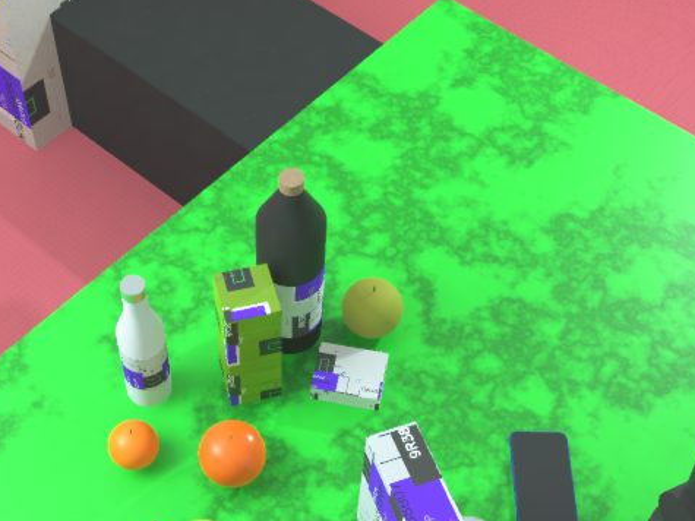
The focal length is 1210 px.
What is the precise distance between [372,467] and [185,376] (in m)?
0.366

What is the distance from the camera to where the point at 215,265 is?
1.717 metres

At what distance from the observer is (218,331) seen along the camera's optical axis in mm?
1535

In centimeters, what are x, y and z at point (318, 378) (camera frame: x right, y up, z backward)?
(-3.8, -15.4, -157.6)

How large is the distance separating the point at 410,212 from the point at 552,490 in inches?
18.92

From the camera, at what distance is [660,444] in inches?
62.00

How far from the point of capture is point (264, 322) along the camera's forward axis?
1.444m

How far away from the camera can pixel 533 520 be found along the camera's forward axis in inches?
58.69

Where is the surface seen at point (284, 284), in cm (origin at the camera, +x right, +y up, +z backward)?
(-7.9, -3.0, -150.5)

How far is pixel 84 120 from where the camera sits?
109.25 inches

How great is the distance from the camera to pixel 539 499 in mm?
1508

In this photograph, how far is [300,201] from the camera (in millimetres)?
1426

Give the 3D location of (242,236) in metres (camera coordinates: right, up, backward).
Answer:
(-0.153, 0.035, -1.751)

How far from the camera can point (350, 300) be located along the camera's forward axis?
161.1 centimetres
